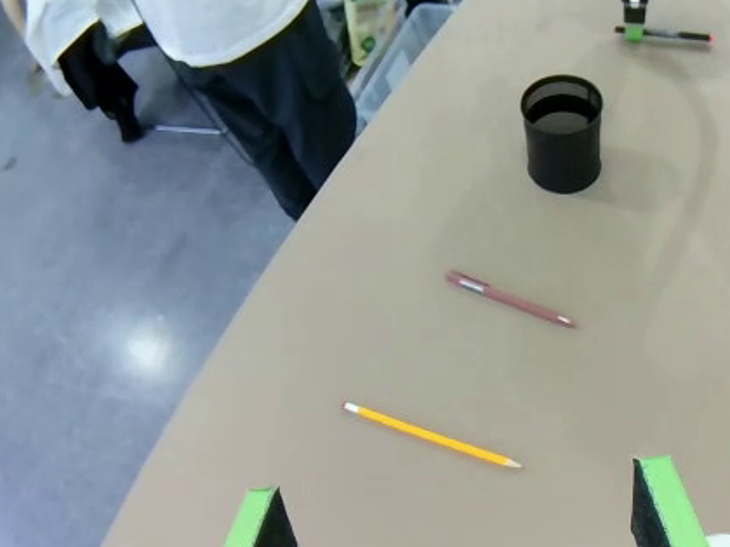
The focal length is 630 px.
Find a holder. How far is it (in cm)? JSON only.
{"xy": [562, 132], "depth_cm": 58.6}
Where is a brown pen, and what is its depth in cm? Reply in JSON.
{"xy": [510, 301], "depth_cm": 62.7}
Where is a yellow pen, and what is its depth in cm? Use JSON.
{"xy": [433, 436], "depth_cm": 58.1}
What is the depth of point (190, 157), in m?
2.17
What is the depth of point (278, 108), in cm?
128.0
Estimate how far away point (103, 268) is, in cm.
202.4
